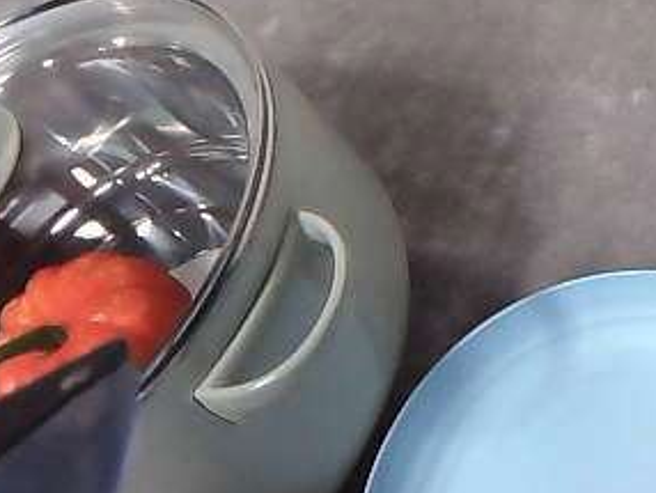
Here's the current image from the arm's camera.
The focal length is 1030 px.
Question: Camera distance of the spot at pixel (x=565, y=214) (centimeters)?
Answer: 45.4cm.

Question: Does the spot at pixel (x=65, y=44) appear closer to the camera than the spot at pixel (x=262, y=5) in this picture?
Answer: Yes.

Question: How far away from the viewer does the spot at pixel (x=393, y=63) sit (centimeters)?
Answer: 55.8cm.

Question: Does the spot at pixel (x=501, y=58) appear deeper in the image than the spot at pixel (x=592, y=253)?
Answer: Yes.

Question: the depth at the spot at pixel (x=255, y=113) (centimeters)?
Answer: 37.9cm.

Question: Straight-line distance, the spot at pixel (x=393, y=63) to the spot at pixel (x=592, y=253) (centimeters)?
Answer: 17.8cm.

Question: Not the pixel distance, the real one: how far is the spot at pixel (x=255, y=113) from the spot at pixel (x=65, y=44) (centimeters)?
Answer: 13.5cm.

